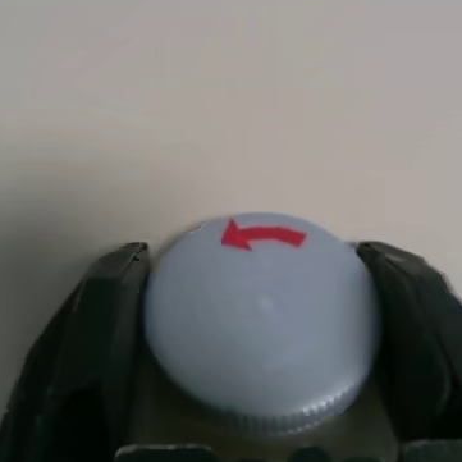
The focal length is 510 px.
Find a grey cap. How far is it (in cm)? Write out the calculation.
Pixel: (262, 311)
Edge pixels: (163, 254), (365, 379)
Apparent size = √((365 − 163)² + (379 − 254)²) = 238 px
Physical size ≈ 4.9 cm
Distance from the camera = focal length × physical size ÷ apparent size = 510 × 4.9 ÷ 238 = 10.5 cm
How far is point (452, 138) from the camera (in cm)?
14.2
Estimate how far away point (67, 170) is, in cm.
13.5
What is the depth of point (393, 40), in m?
0.154
